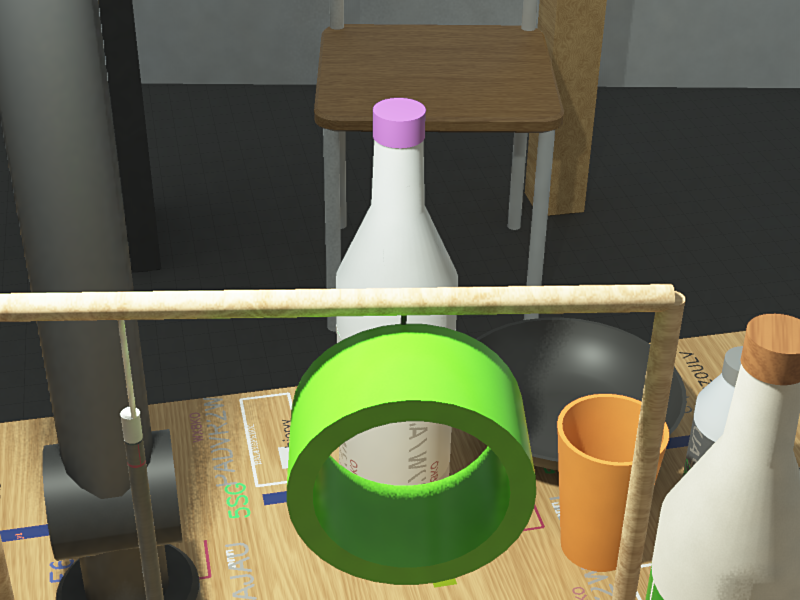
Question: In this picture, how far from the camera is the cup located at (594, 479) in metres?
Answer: 0.80 m.

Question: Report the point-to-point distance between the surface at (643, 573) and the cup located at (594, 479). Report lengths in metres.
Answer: 0.10 m.

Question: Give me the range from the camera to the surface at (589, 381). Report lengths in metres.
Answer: 1.01 m.

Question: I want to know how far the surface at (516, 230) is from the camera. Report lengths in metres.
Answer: 2.83 m.

